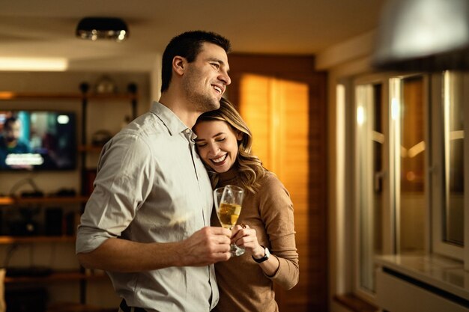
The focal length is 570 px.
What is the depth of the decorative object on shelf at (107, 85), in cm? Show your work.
Opposite edges: (94, 88), (117, 88)
Physical size ≈ 24.3 cm
Apparent size = 117 − 94 = 23 px
Distance = focal length × physical size / apparent size = 570 × 24.3 / 23 = 602.2 cm
